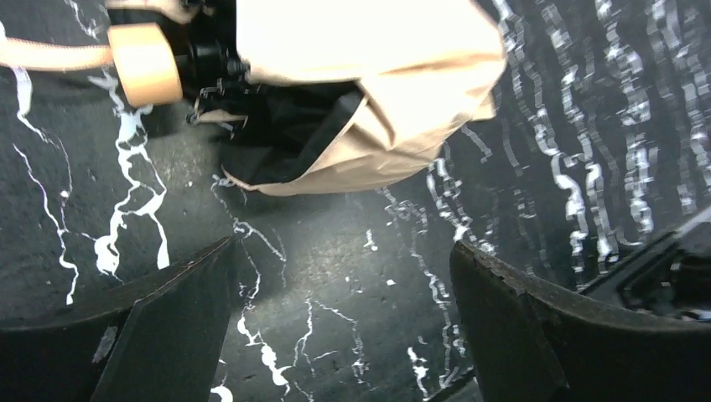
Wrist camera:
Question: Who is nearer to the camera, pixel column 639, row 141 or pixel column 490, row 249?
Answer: Pixel column 490, row 249.

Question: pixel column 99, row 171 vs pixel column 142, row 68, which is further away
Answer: Pixel column 99, row 171.

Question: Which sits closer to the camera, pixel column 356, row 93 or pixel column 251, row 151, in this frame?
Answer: Pixel column 356, row 93.

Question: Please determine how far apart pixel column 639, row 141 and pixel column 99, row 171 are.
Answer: 50.8 cm.

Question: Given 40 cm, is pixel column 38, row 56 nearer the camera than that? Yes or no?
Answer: Yes.

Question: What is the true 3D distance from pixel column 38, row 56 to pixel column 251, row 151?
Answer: 11.0 cm.

